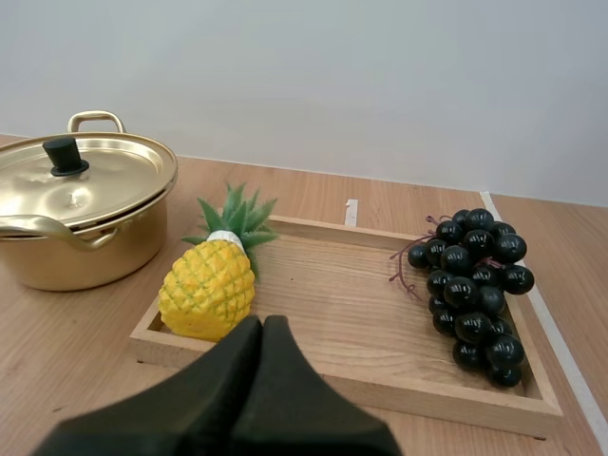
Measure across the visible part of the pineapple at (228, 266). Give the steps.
Physical span ≈ 4.8 cm
Edge pixels: (188, 249), (254, 278)
Span in the image = √((254 - 188)² + (278 - 249)²) = 72 px
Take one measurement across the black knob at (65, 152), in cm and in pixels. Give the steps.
Physical span ≈ 2.8 cm
Edge pixels: (60, 138), (72, 173)
Span in the image = √((72 - 60)² + (173 - 138)²) = 37 px
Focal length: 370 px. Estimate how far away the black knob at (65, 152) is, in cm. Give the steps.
Depth = focal length · physical span / span in the image = 370 · 2.8 / 37 = 28.0 cm
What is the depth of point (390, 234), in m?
0.339
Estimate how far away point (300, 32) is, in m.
0.392
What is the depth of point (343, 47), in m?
0.394
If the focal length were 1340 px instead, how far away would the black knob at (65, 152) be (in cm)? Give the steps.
Depth = focal length · physical span / span in the image = 1340 · 2.8 / 37 = 101.4 cm
